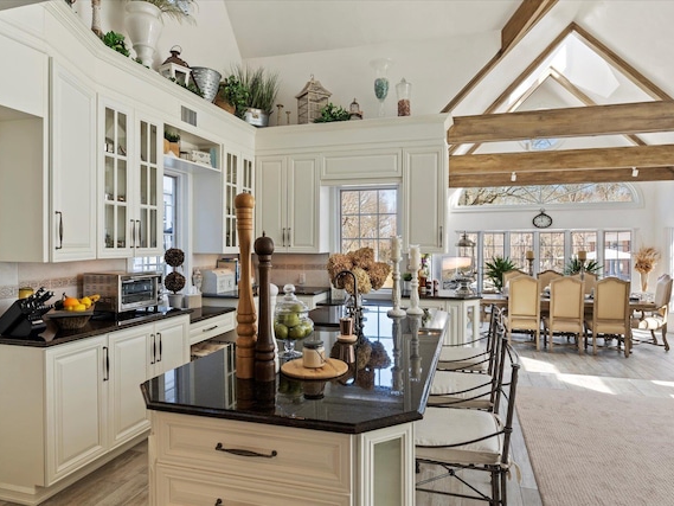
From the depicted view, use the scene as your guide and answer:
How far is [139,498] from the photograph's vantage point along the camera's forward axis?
2521mm

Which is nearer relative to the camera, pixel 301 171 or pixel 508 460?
pixel 508 460

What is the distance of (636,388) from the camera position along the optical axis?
487 cm

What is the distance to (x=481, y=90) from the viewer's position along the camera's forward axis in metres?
5.96

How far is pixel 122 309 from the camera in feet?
10.1

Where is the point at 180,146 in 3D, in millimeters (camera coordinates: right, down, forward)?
(-1430, -975, 4190)

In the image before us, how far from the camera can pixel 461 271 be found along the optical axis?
10495 millimetres

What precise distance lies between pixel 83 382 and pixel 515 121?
5.07 metres

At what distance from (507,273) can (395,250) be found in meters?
5.62

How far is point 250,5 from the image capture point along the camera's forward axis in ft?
16.8

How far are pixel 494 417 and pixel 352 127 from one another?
3.57m

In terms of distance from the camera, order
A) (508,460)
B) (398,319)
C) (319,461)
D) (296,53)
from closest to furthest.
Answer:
(319,461)
(508,460)
(398,319)
(296,53)

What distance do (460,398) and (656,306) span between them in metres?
5.92

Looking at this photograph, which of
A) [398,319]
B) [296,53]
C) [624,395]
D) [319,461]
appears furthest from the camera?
[296,53]

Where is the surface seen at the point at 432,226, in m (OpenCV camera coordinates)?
(1.00, -0.27, 4.82)

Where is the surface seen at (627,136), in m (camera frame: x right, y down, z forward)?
(5.47, -2.19, 8.72)

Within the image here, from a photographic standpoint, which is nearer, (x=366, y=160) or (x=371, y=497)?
(x=371, y=497)

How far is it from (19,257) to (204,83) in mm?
2391

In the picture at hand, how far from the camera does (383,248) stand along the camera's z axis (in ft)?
18.2

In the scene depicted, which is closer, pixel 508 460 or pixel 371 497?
pixel 371 497

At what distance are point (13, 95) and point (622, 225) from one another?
34.6 feet

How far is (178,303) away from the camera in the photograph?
367cm

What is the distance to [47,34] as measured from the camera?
2423 millimetres
